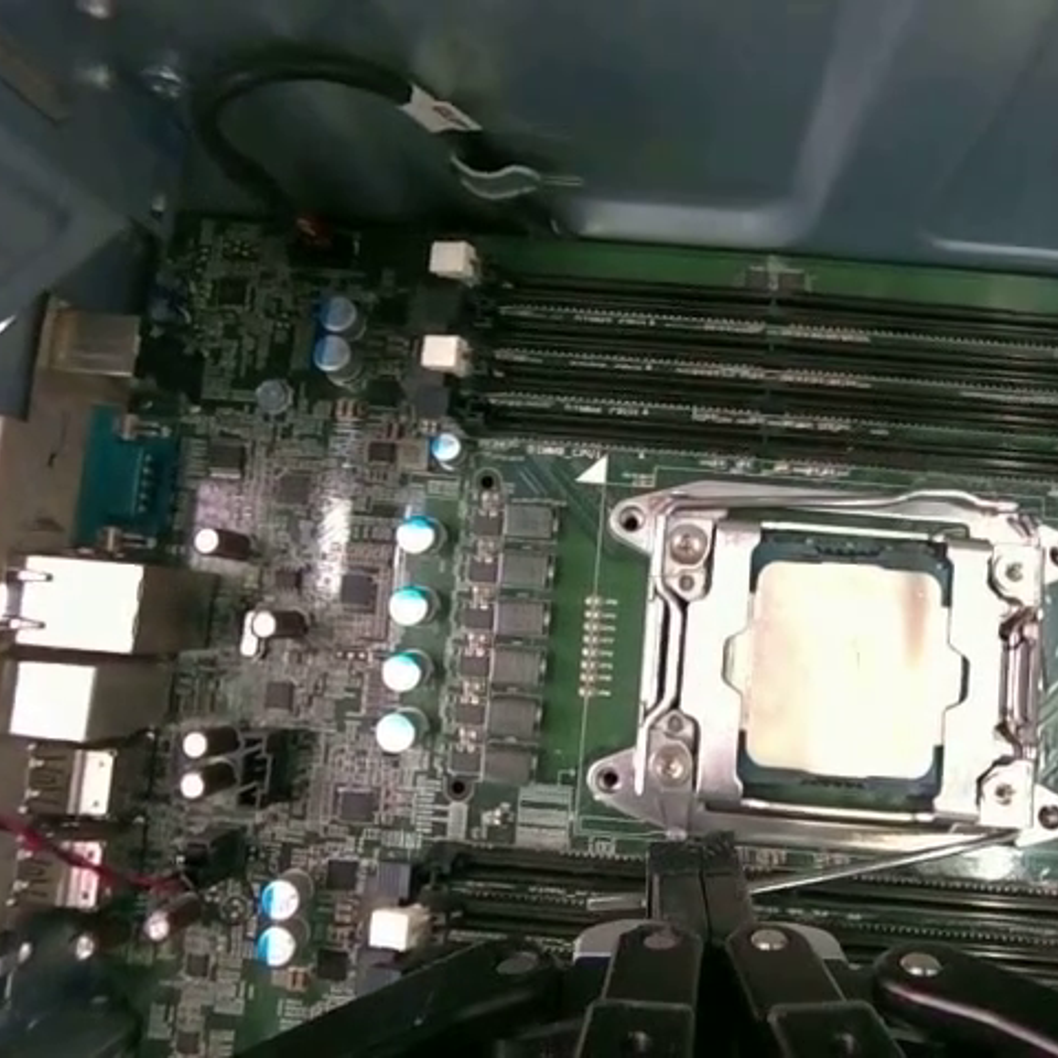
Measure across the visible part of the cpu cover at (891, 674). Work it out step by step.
Real size ≈ 8.3 cm
Edges: (642, 663), (1039, 681)
Size in pixels = √((1039 − 642)² + (681 − 663)²) = 397 px
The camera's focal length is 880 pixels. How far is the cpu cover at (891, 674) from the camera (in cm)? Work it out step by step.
Distance = focal length × real size / size in pixels = 880 × 8.3 / 397 = 18.4 cm
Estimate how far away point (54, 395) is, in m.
0.170
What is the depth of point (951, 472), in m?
0.190
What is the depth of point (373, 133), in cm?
16.1
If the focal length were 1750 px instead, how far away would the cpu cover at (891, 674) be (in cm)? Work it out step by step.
Distance = focal length × real size / size in pixels = 1750 × 8.3 / 397 = 36.6 cm
